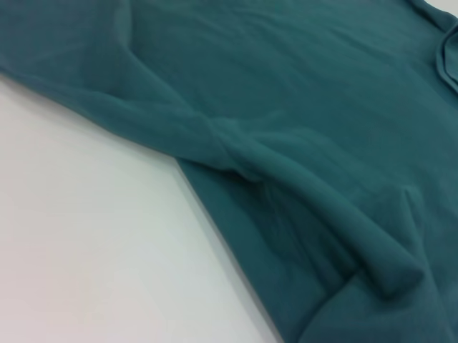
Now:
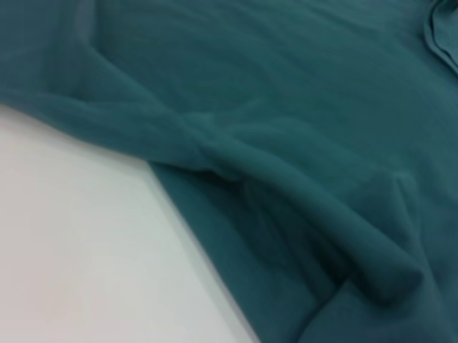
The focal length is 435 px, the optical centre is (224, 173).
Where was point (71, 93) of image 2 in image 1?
[109, 91]
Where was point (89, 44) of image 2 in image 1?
[126, 48]
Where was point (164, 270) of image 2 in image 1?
[189, 254]
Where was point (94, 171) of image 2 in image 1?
[128, 162]
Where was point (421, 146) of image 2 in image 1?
[427, 164]
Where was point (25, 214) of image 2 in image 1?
[66, 195]
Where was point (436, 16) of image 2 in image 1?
[448, 47]
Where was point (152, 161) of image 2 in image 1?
[179, 158]
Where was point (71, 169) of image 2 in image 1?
[108, 159]
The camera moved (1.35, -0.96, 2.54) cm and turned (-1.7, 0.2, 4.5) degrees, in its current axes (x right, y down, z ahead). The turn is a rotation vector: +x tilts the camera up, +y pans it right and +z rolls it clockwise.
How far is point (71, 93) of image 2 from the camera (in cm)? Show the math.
In image 1: (109, 91)
Lens distortion: small
Without the rotation = (109, 91) rotated by (1.7, -0.2, -4.5) degrees = (100, 87)
Disparity in x = 100 - 71 = 29 px
Pixels from centre = 100 - 224 = -124 px
Depth = (focal length × move right - pixels from centre × move ahead) / disparity = (435 × 1.35 - (-124) × 2.54) / 29 = (587.25 - (-314.96)) / 29 = 902.21 / 29 = 31.1 cm
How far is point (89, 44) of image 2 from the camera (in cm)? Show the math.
In image 1: (126, 48)
Lens distortion: small
Without the rotation = (126, 48) rotated by (1.7, -0.2, -4.5) degrees = (113, 42)
Disparity in x = 113 - 89 = 24 px
Pixels from centre = 113 - 224 = -111 px
Depth = (focal length × move right - pixels from centre × move ahead) / disparity = (435 × 1.35 - (-111) × 2.54) / 24 = (587.25 - (-281.94)) / 24 = 869.19 / 24 = 36.2 cm
